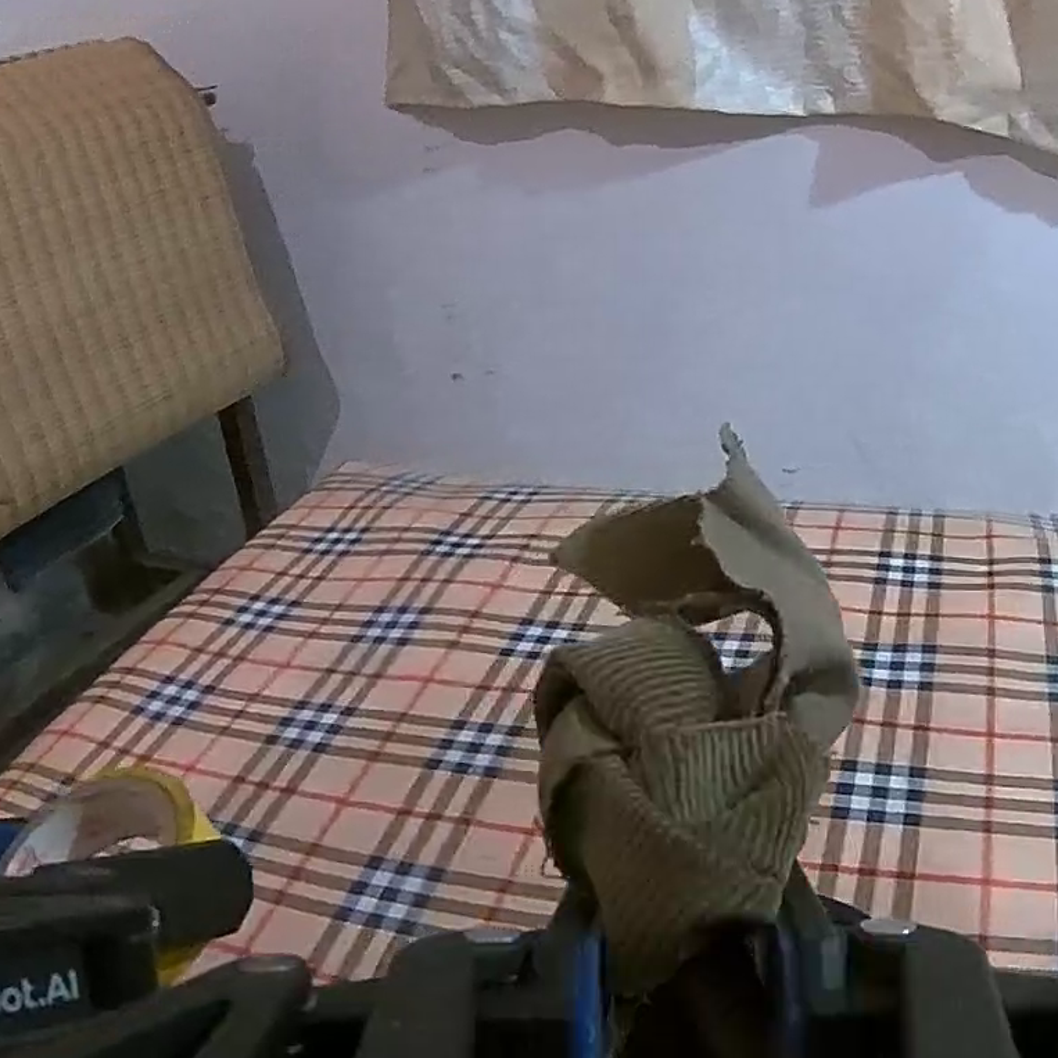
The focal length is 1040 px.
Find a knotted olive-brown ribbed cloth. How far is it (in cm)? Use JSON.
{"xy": [678, 771], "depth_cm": 12.1}
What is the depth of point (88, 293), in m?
0.845
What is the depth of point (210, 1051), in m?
0.070
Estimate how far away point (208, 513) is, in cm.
140.1
